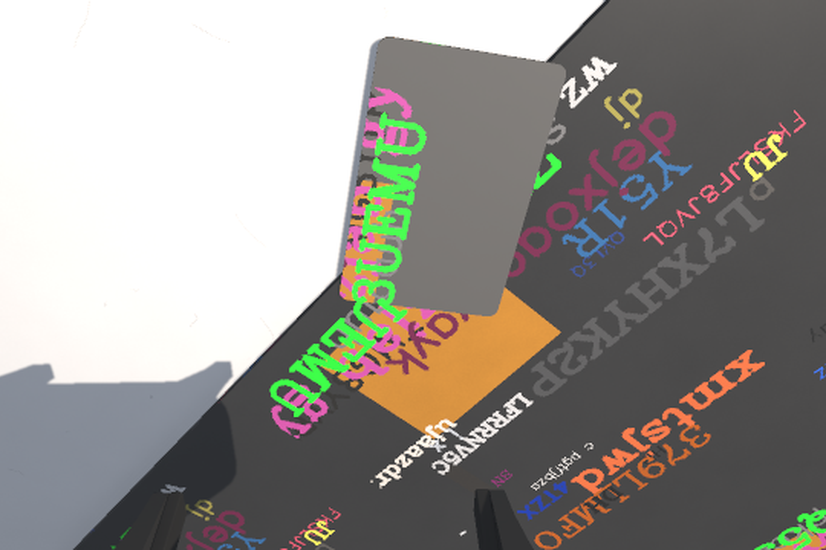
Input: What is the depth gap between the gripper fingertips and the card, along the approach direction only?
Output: 11.2 cm.
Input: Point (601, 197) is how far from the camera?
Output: 22.2 cm.
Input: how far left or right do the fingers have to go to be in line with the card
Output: 2.9 cm right.
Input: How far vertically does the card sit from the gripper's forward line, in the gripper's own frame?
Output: 1.6 cm up.
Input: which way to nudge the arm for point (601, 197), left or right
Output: Right.
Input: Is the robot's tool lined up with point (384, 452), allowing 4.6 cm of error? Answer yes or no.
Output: No.
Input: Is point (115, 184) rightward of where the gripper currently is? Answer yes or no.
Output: No.
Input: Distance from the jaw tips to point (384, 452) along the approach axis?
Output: 11.3 cm.
